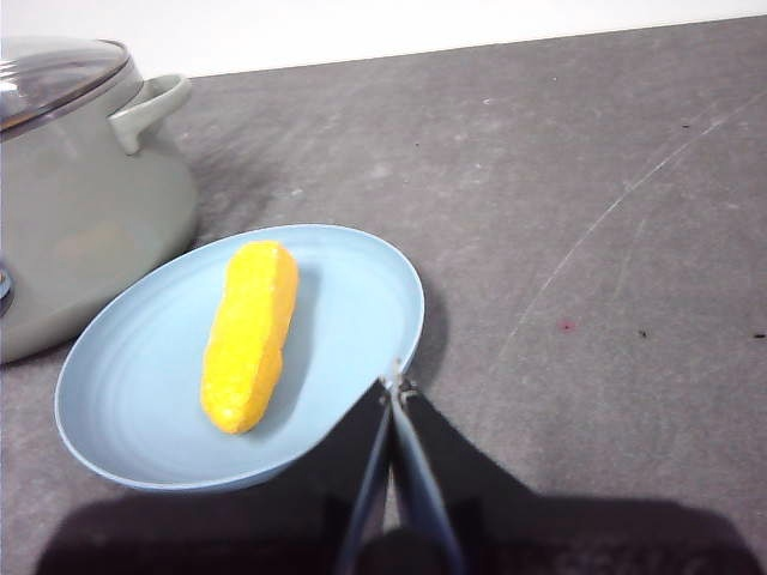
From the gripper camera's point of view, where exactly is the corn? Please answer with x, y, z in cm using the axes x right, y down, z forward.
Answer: (-7.3, 2.4, 27.3)
